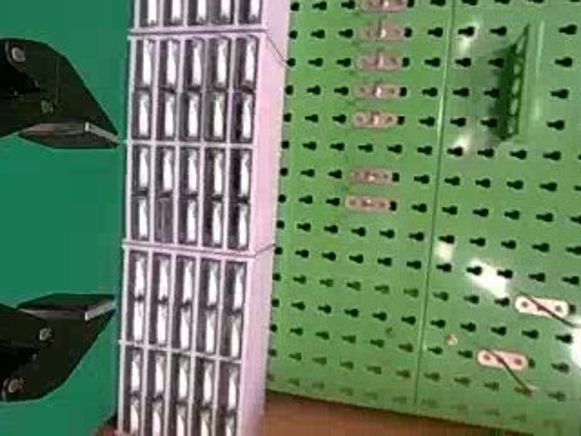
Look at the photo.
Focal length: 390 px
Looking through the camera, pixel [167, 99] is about 59.8 cm away.
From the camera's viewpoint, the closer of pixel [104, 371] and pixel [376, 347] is pixel [104, 371].
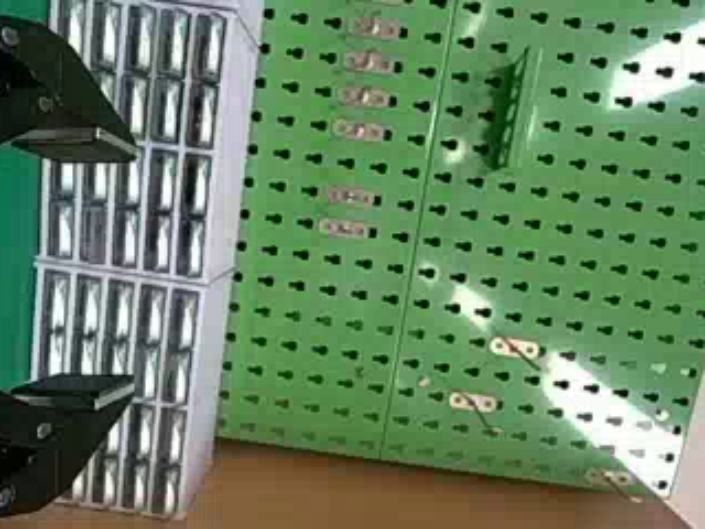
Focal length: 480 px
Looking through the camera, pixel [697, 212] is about 74.6 cm away.
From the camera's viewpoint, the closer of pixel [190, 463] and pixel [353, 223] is pixel [190, 463].
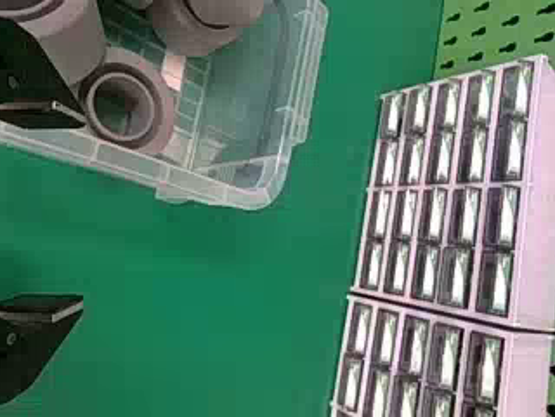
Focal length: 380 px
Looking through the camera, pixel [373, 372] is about 53.1 cm away.
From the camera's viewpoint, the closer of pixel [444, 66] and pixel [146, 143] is pixel [146, 143].
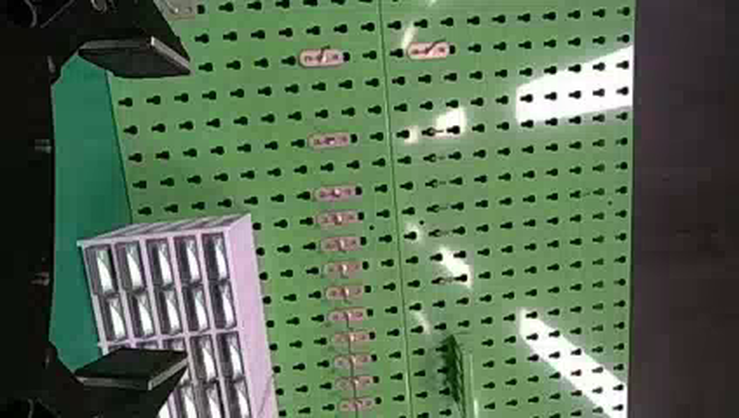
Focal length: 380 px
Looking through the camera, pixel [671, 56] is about 178.0 cm away.
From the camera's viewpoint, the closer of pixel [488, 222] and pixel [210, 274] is pixel [210, 274].
